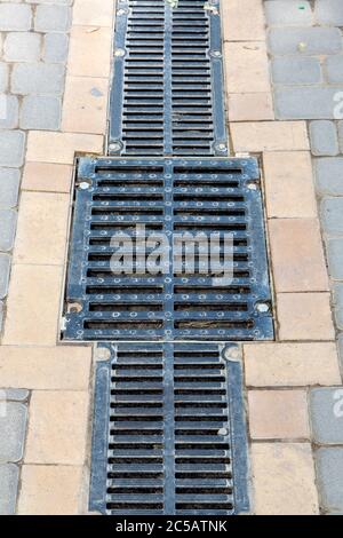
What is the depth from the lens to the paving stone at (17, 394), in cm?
293.6
